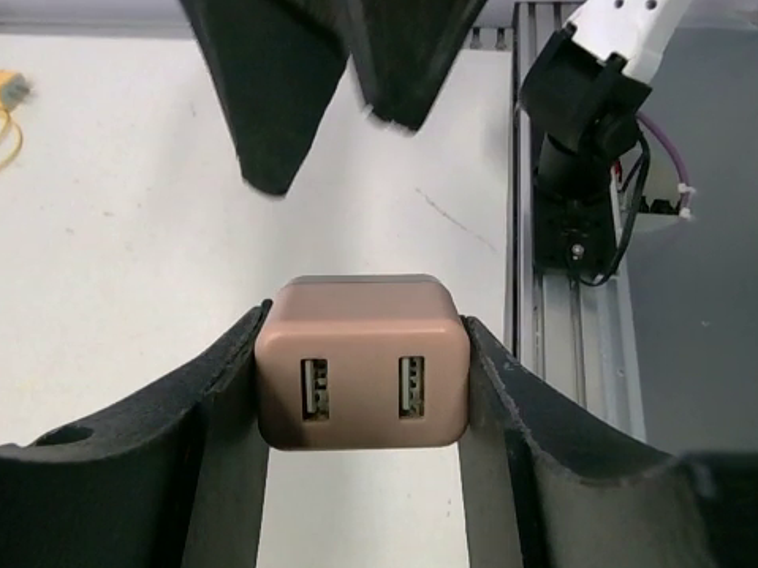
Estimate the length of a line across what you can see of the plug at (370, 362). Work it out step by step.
Real size ≈ 3.9 cm
Endpoints: (257, 364), (469, 361)
Size in the image = √((469 − 257)² + (364 − 361)²) = 212 px
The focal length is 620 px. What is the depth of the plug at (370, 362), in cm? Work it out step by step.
Distance from the camera = focal length × real size / size in the image = 620 × 3.9 / 212 = 11.4 cm
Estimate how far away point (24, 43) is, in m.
0.744
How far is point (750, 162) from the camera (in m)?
0.581
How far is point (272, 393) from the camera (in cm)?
11.5
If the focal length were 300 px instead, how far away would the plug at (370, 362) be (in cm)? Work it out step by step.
Distance from the camera = focal length × real size / size in the image = 300 × 3.9 / 212 = 5.5 cm
